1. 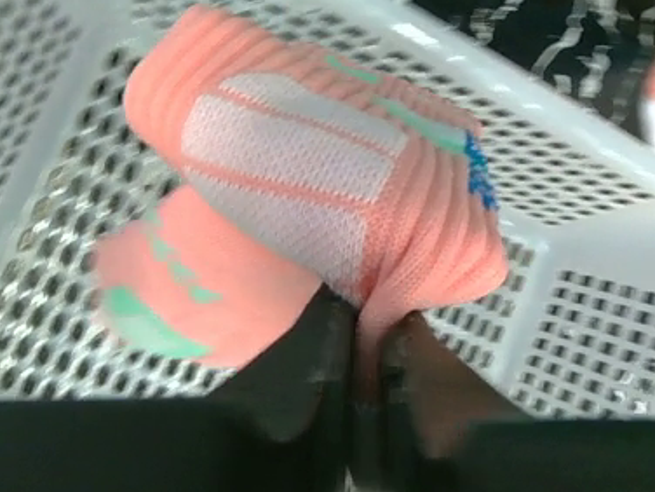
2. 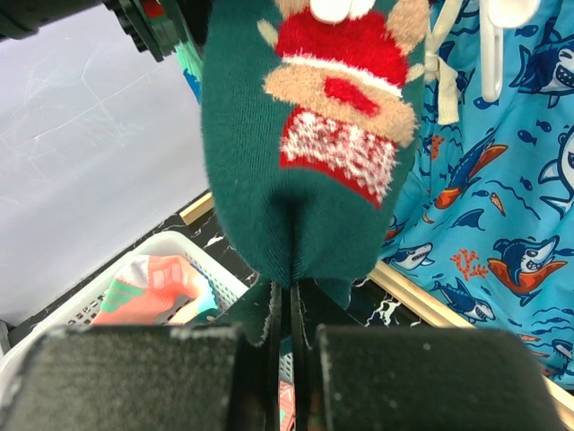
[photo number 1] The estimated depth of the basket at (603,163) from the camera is 29 centimeters.
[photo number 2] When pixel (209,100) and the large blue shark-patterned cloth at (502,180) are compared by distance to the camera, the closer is pixel (209,100).
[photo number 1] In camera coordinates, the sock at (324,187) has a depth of 11 centimeters.
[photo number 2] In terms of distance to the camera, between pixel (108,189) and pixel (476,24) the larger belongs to pixel (108,189).
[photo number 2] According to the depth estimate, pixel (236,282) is 41 centimeters from the camera.
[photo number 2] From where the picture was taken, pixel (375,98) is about 12 centimeters away.
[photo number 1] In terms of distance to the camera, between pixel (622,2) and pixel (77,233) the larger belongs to pixel (622,2).
